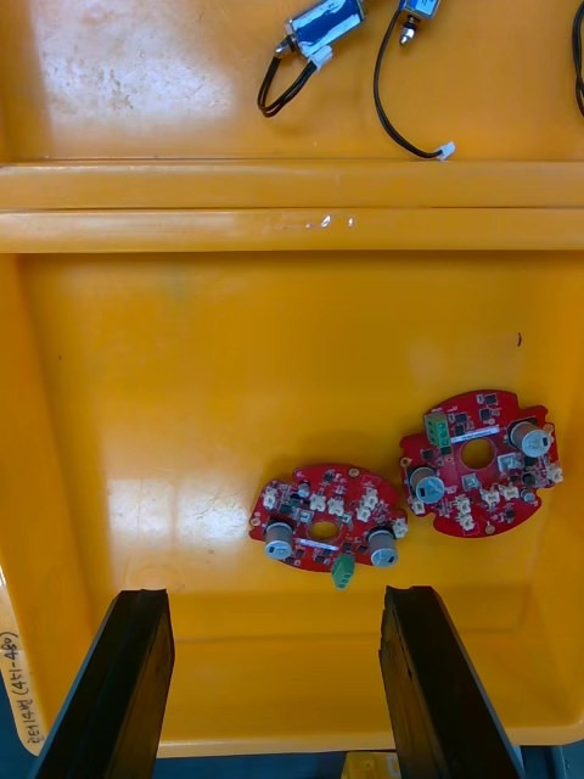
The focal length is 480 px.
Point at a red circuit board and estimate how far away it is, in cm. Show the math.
Location: (505, 488)
Endpoints: (402, 479), (556, 448)
Apparent size = sqrt((556 - 402)**2 + (479 - 448)**2) = 157 px
Actual size ~ 9.1 cm
Distance from the camera = focal length * actual size / apparent size = 480 * 9.1 / 157 = 27.8 cm
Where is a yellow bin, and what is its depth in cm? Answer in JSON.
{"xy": [173, 301], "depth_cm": 24.7}
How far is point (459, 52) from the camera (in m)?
0.212
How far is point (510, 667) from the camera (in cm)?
31.7
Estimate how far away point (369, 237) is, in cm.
17.8
